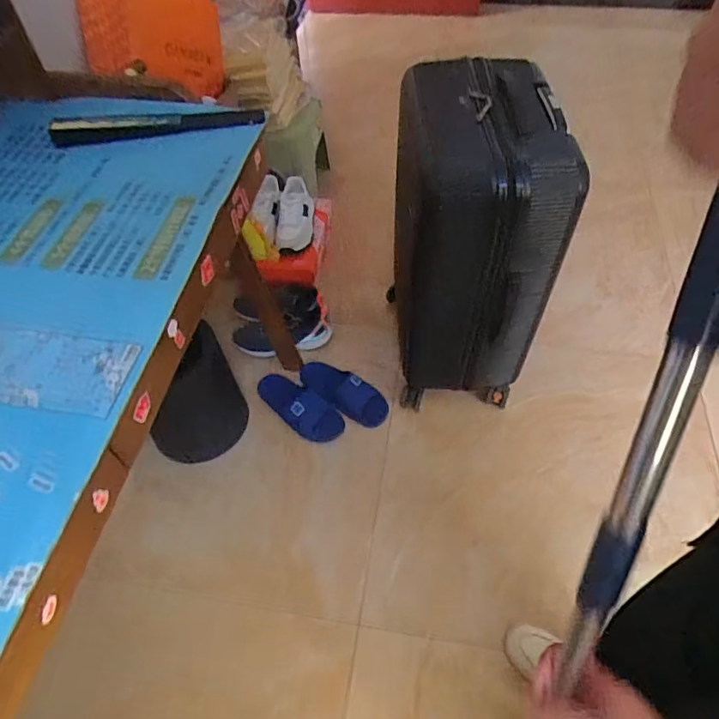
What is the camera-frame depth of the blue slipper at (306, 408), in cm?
142.7
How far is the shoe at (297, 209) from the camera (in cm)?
156.4
